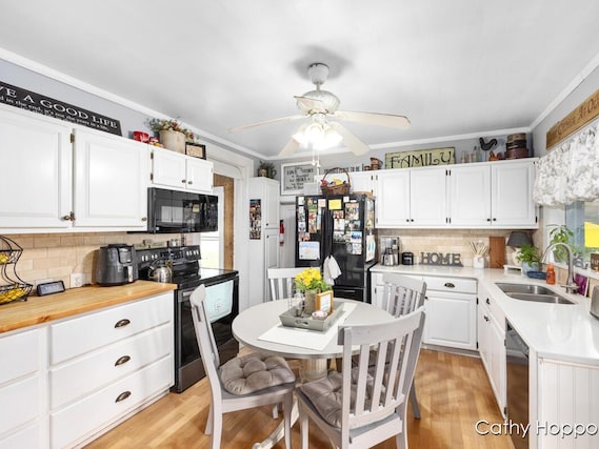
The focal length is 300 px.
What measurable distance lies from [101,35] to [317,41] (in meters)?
1.26

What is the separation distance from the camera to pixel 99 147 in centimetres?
225

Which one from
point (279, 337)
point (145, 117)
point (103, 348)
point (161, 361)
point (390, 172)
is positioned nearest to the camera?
point (279, 337)

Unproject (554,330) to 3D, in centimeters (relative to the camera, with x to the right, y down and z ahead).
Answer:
(129, 54, 147)

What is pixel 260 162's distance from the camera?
185 inches

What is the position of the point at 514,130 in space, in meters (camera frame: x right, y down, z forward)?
(2.48, -1.08, 3.36)

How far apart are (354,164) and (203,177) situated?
82.8 inches

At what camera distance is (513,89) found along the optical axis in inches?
93.9

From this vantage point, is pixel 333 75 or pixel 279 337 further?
pixel 333 75

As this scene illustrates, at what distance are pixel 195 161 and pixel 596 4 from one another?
299 centimetres

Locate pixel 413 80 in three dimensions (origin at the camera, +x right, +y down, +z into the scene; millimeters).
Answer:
(869, -1100, 2253)

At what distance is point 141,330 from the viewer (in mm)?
2223

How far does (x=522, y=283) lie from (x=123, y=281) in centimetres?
339

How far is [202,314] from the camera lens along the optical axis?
1.64 metres

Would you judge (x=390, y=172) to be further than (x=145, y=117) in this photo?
Yes

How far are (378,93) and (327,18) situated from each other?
1.01m

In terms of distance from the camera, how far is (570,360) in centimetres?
121

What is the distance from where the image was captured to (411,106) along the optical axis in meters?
2.75

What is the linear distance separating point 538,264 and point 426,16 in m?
2.63

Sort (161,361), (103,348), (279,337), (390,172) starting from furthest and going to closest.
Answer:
(390,172) → (161,361) → (103,348) → (279,337)

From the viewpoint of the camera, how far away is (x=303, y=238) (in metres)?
3.60

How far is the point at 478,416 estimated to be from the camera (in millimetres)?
2071

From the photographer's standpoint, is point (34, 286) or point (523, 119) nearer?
point (34, 286)
